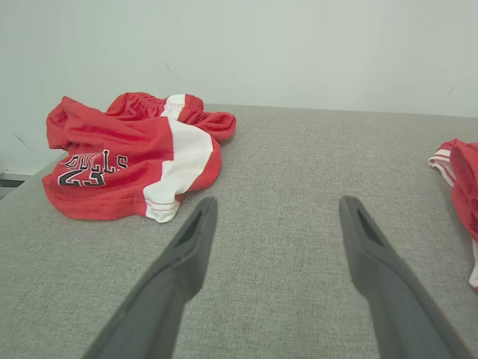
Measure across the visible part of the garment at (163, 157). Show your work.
Physical size ≈ 15.2 cm
Opposite edges: (68, 154), (221, 160)
Size in pixels = sqrt((221 - 68)^2 + (160 - 154)^2) = 153 px
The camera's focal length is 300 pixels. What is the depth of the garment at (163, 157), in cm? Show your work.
Depth = focal length * physical size / size in pixels = 300 * 15.2 / 153 = 29.8 cm
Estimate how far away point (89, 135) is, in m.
0.292
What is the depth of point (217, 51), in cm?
60.5
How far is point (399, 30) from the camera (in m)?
0.550
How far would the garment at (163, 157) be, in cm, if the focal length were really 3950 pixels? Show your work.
Depth = focal length * physical size / size in pixels = 3950 * 15.2 / 153 = 392.4 cm
